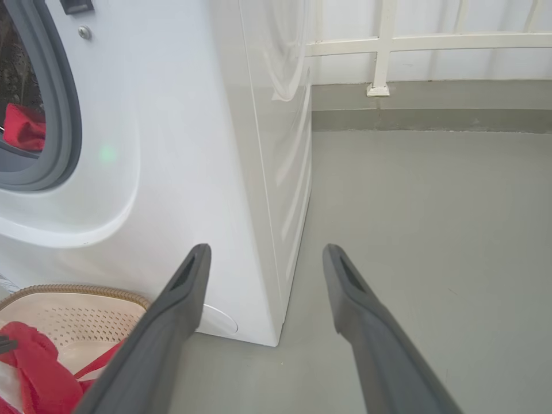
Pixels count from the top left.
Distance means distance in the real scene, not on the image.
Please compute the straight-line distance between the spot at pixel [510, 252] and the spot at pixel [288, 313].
~40.9cm

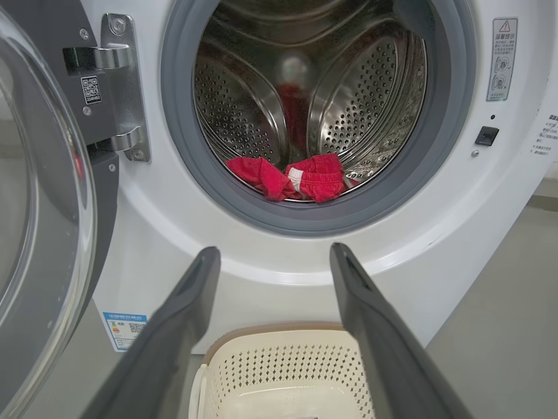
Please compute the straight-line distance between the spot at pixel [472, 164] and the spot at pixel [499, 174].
~3.2cm

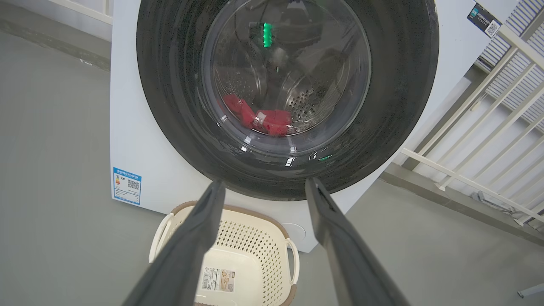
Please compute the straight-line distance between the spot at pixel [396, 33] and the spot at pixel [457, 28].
~11.8cm

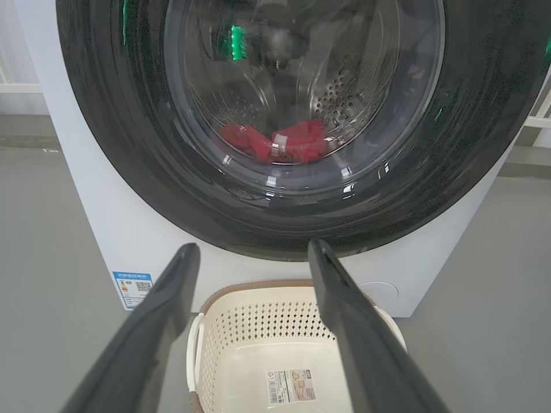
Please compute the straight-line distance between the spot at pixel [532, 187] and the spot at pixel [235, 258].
~123.7cm

